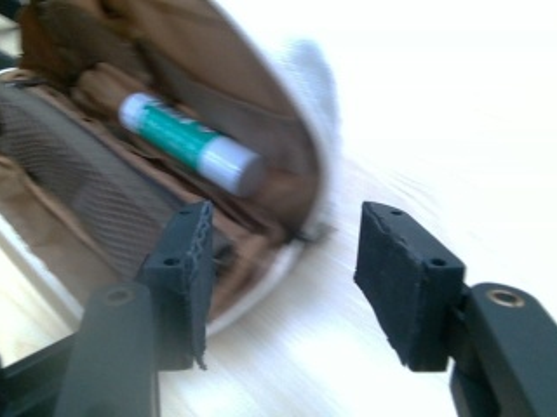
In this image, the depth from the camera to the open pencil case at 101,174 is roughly seventeen centimetres.
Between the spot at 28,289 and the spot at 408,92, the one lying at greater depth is the spot at 408,92.
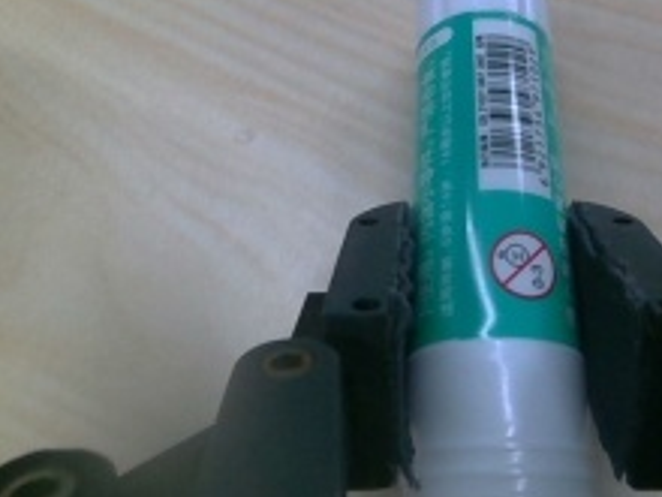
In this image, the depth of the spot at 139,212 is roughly thirteen centimetres.
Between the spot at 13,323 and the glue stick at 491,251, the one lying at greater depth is the spot at 13,323.
